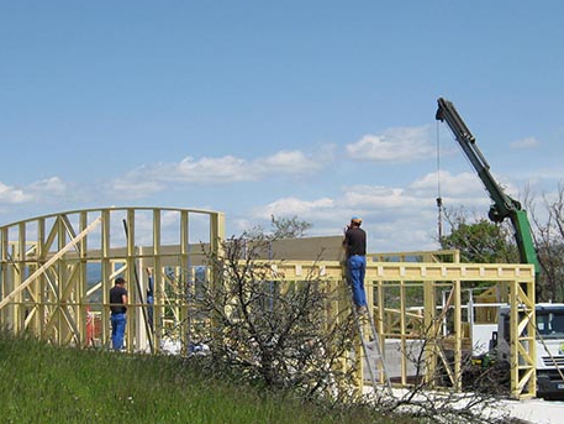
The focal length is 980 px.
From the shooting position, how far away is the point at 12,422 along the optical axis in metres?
9.71

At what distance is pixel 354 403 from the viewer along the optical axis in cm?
1428

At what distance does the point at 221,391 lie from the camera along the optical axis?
12.9 meters

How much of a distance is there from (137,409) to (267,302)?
424 cm

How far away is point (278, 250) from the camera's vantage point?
21085mm

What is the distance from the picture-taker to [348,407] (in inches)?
541

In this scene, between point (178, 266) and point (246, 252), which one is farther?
point (178, 266)

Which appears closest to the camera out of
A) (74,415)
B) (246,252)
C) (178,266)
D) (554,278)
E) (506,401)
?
(74,415)

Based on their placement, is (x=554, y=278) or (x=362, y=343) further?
(x=554, y=278)

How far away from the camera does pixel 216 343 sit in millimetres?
15026

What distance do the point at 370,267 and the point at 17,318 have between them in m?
9.28

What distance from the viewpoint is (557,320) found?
82.6 feet

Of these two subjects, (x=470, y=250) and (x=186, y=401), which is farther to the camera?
(x=470, y=250)

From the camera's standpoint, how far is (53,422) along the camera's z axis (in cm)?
996

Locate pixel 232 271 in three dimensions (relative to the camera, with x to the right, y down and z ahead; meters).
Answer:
(-0.76, 0.91, 15.03)

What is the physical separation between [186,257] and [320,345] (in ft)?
14.6

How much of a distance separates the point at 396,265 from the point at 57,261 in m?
7.74

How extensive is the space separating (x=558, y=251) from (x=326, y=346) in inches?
1532

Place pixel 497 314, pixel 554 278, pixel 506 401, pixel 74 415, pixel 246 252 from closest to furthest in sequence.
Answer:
pixel 74 415
pixel 246 252
pixel 506 401
pixel 497 314
pixel 554 278

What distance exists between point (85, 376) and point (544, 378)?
15.3 meters

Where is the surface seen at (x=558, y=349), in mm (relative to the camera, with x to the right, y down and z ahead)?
(6989, 3472, 24838)

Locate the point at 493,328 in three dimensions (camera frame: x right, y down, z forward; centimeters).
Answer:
(593, 327, 2760)

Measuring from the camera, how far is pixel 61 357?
1350 centimetres
